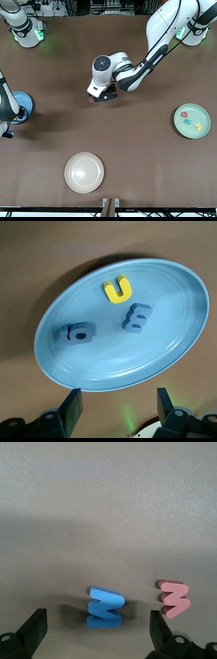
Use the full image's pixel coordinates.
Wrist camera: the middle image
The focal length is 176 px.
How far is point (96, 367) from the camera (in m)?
0.235
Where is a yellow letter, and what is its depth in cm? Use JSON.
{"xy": [118, 298], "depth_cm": 16.7}
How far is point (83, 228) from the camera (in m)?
0.127
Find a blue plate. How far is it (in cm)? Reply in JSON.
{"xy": [171, 339], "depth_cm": 24.4}
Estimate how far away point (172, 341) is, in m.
0.246
